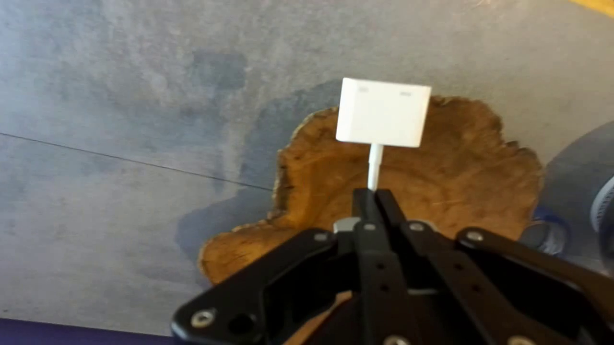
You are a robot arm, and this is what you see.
(1) From where this photo was taken, how far away is the gray tabletop located at (120, 216)? (Unit: mm)
Solution: About 333 mm
(2) In terms of distance from the camera, does the wooden plate located at (455, 177) exceed the surface at (143, 309)? Yes or no?
Solution: No
(3) What distance separates the surface at (453, 47) from the camera? (Unit: mm)
Solution: About 285 mm
(4) Out of the surface at (389, 244) and the surface at (72, 97), which is closer in?
Solution: The surface at (389, 244)
(5) Which is farther out, the surface at (215, 316) or the surface at (596, 77)?
Solution: The surface at (596, 77)
(6) i need the depth for the surface at (116, 179)
(Unit: mm)
Solution: About 314 mm
(7) Can you measure the gray tabletop located at (120, 216) to the wooden plate located at (455, 177)? (Unit: mm)
Solution: About 314 mm
(8) Give me the direct distance from the surface at (72, 97) to the surface at (389, 244). (Unit: mm)
Solution: About 274 mm
